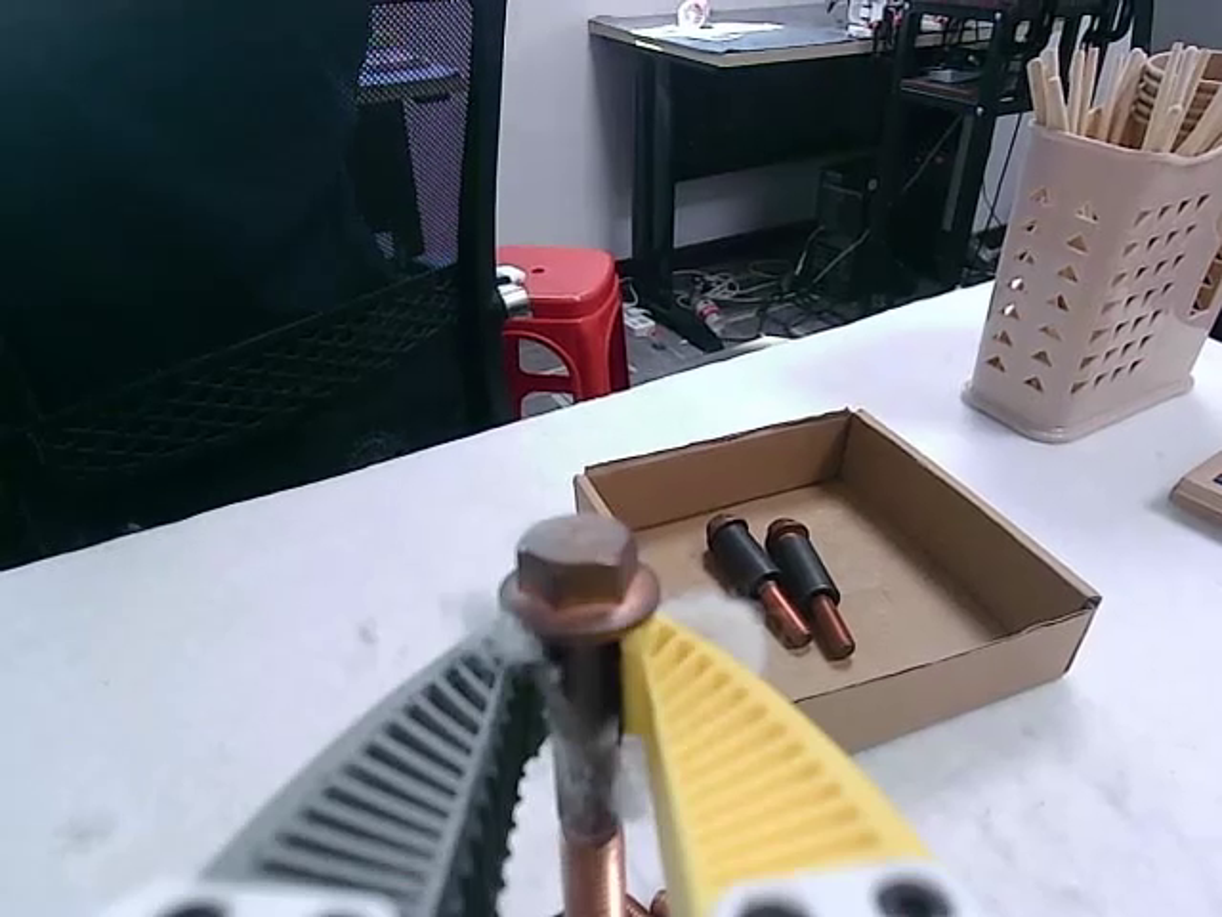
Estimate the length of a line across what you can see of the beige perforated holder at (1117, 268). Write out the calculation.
True size ≈ 15.3 cm
Opposite edges: (1071, 437), (1139, 153)
Size in the image = √((1139 - 1071)² + (437 - 153)²) = 292 px
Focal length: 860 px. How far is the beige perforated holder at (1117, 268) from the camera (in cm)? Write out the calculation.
Distance from the camera = focal length · true size / size in the image = 860 · 15.3 / 292 = 45.1 cm
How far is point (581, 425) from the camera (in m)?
0.519
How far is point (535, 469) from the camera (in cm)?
47.9
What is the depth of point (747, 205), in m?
2.655
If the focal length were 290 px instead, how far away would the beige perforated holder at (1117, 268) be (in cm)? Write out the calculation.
Distance from the camera = focal length · true size / size in the image = 290 · 15.3 / 292 = 15.2 cm
